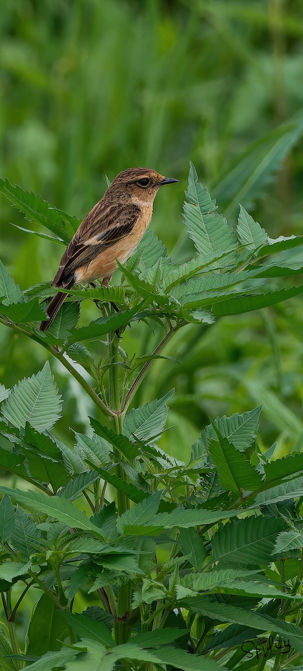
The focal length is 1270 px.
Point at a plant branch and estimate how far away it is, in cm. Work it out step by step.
Pixel: (148, 365)
Endpoints: (120, 413), (182, 321)
Size in the image = sqrt((182 - 120)^2 + (413 - 321)^2) = 111 px
Real size ≈ 6.7 cm
Distance = focal length * real size / size in the image = 1270 * 6.7 / 111 = 76.7 cm
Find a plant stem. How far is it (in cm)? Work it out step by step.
Pixel: (121, 496)
Endpoints: (113, 335), (124, 641)
Size in the image = sqrt((124 - 113)^2 + (641 - 335)^2) = 306 px
Real size ≈ 18.4 cm
Distance = focal length * real size / size in the image = 1270 * 18.4 / 306 = 76.4 cm
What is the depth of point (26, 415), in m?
0.78
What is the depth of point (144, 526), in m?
0.68
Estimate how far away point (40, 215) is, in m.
0.77
